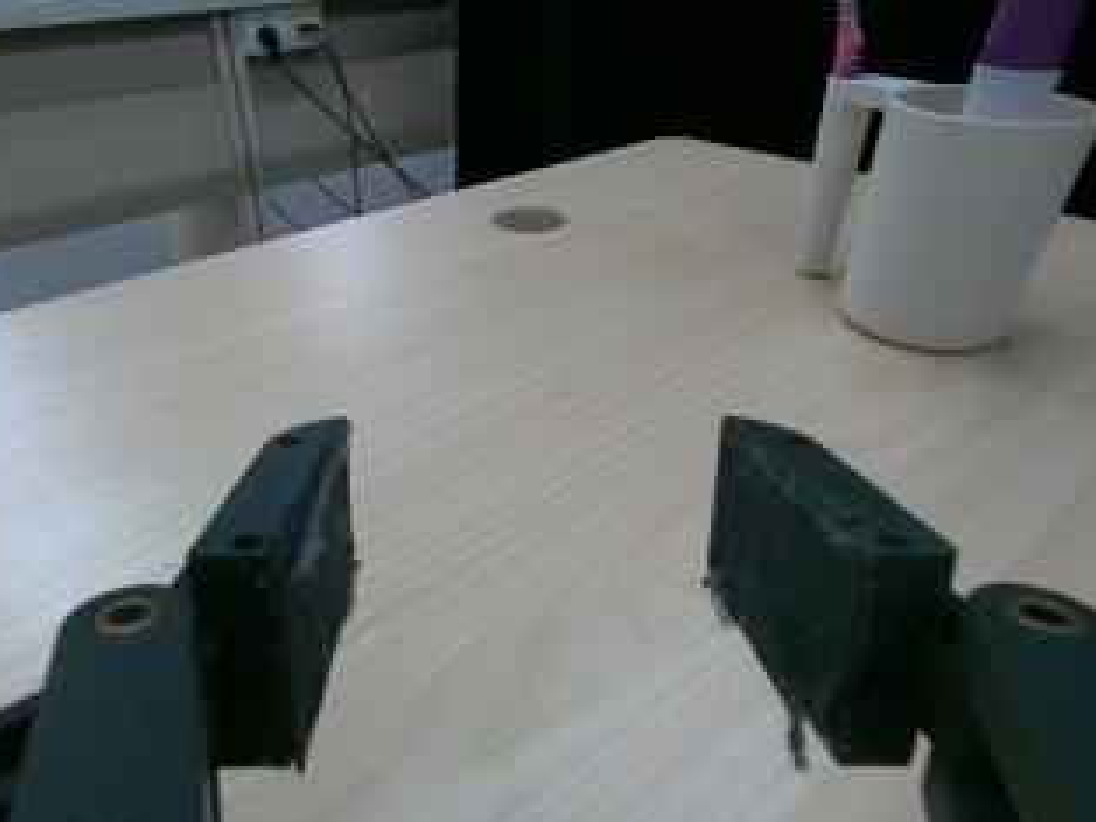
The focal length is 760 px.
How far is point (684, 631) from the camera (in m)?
0.206
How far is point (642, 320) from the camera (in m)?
0.363
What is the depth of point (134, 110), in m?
1.412
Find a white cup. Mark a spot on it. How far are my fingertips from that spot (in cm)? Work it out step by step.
Where the fingertips would meet: pixel (537, 470), depth ≈ 11.4 cm
White cup: pixel (971, 176), depth ≈ 28.6 cm
Ahead = object depth - fingertip depth = 28.6 - 11.4 = 17.2 cm
Right of the fingertips ≈ 17.9 cm
Down from the fingertips ≈ -10.0 cm
Straight-line distance = sqrt(ahead^2 + right^2 + down^2) = sqrt(17.2^2 + 17.9^2 + (-10.0)^2) = 26.8 cm
